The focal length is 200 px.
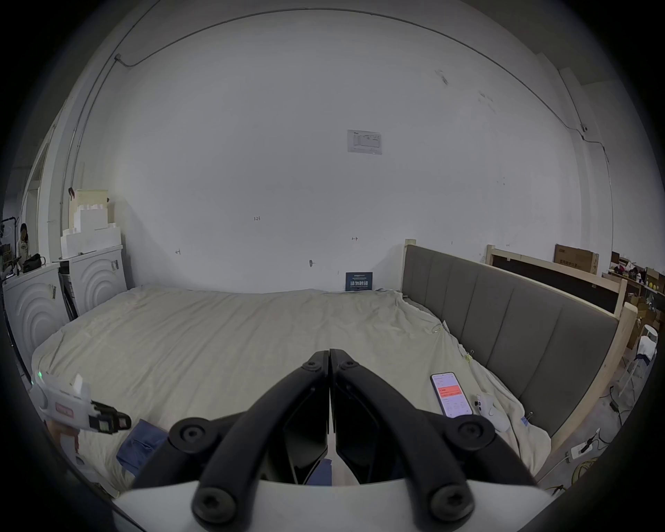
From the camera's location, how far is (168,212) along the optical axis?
1.05 meters

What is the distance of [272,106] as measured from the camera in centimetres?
97.1

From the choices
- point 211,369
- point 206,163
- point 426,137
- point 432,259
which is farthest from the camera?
point 426,137

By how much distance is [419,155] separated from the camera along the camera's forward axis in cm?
111.8

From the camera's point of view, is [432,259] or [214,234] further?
[214,234]

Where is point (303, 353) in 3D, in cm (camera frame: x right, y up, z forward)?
(-9.6, -28.3, 60.2)

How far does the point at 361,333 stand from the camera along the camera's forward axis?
714 millimetres

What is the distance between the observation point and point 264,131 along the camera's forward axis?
101.2 centimetres

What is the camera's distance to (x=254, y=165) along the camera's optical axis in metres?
1.06

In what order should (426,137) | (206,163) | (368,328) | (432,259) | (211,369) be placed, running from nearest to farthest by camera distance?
(211,369), (368,328), (432,259), (206,163), (426,137)

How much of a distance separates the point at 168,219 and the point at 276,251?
0.87m

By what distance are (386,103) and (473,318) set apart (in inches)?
54.69

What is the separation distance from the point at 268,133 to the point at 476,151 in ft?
5.14

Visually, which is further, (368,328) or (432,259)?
(432,259)

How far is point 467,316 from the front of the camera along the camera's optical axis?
0.55 m

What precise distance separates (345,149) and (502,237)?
150.0 cm

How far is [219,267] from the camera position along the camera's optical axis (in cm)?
116.9

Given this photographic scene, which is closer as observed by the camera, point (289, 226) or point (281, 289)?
point (289, 226)

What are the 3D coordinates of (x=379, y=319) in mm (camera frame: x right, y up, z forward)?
(201, -226, 814)

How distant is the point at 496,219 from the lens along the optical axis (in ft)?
4.12

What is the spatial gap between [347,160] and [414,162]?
463 mm

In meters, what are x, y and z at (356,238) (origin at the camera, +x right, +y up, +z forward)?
(0.148, 0.173, 1.209)

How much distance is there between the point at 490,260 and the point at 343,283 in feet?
4.06
